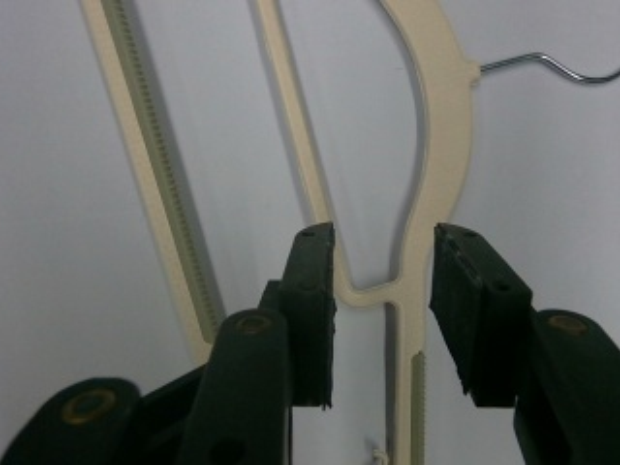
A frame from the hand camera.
[request] If you measured straight from the spot at (185, 258) to the spot at (150, 123) with a ruler, what would you get, in centimeters? No need to be exact.
[reply] About 5cm
[request] If you measured straight from the spot at (4, 175) to the spot at (446, 152) with a ruler, what would you get, in centimeters? No need to be exact.
[reply] About 16cm
[request] If you measured straight from the spot at (560, 35) to the spot at (456, 400) with a ruler, what would you get, in centimeters? No need to be exact.
[reply] About 15cm
[request] How far into the scene is the spot at (560, 35), counting from the camera, in centimeters? No need to be exact.
[reply] About 16cm
[request] I'd like the distance from the camera to the spot at (4, 175). I need it in centimeters. No need to be exact.
[reply] About 16cm
